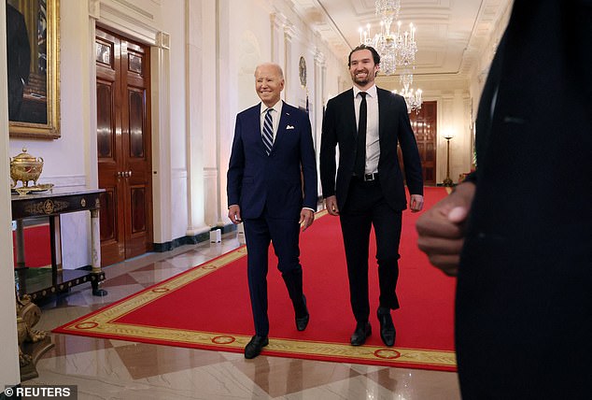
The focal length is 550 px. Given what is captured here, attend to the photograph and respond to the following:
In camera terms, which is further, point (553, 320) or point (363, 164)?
point (363, 164)

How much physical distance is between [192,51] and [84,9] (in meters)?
2.20

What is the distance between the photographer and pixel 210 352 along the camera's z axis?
124 inches

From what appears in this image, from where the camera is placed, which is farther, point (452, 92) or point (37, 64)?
point (452, 92)

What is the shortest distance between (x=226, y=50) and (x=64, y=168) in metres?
4.01

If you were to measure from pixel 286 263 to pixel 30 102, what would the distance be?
279 centimetres

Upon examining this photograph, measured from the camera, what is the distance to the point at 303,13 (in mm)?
12609

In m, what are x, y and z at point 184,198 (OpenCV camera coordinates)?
(-1.48, -0.02, 7.28)

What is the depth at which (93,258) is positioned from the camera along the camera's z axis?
4.63 metres

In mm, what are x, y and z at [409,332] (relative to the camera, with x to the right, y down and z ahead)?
(706, 822, 3412)

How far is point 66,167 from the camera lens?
5.07 meters

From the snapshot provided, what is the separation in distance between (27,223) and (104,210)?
143 centimetres

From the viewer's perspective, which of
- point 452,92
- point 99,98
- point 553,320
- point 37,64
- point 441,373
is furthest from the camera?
point 452,92

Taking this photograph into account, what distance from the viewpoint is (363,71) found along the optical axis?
121 inches

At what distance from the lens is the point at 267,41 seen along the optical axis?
10.4 m

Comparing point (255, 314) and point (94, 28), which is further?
point (94, 28)

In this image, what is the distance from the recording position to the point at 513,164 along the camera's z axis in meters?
0.62

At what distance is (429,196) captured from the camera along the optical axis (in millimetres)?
15906

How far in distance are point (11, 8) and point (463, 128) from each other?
18919 mm

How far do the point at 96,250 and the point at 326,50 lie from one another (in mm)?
12577

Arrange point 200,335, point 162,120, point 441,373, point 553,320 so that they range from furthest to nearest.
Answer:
point 162,120
point 200,335
point 441,373
point 553,320

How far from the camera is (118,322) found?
374 centimetres

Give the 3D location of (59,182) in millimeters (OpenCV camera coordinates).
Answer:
(-2140, -156, 4957)
